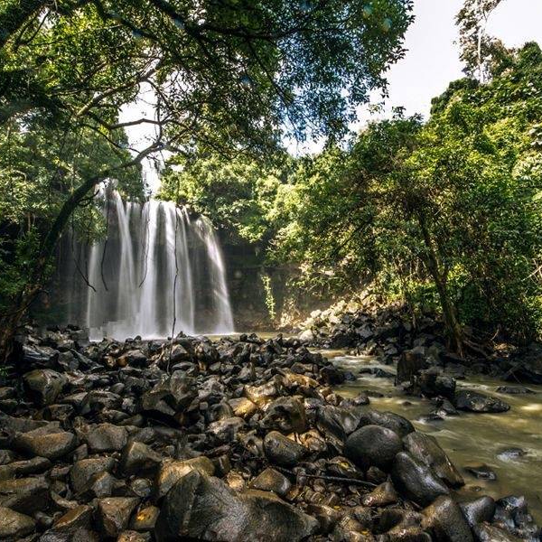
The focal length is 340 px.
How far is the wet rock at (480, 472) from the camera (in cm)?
381.6
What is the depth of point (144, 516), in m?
2.633
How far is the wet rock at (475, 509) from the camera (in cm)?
287.9
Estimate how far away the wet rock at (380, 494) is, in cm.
312.5
